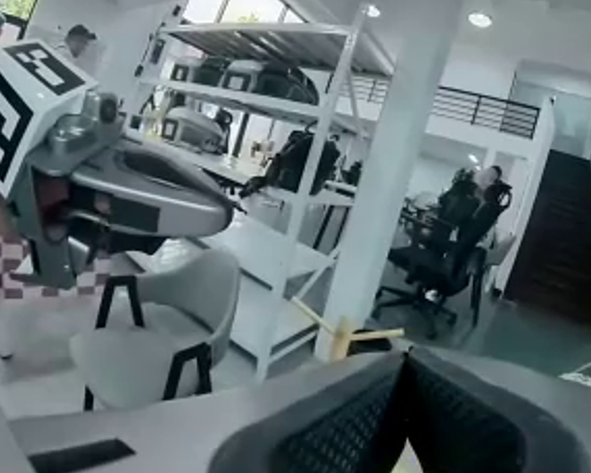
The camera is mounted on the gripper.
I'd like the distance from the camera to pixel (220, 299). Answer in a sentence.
Seen from the camera, pixel (220, 299) lies at a depth of 117 centimetres.
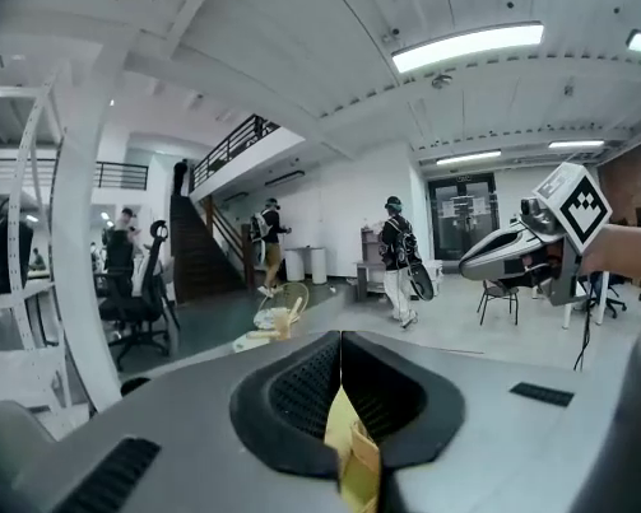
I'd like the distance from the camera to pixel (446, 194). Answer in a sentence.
Seen from the camera, pixel (446, 194) lies at a depth of 438 centimetres.
